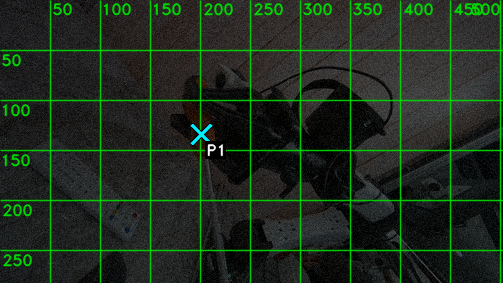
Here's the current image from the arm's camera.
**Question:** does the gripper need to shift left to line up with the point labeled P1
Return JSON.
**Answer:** {"estimate": true}

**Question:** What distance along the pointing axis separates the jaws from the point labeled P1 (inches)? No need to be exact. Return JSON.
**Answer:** {"estimate_in": 4}

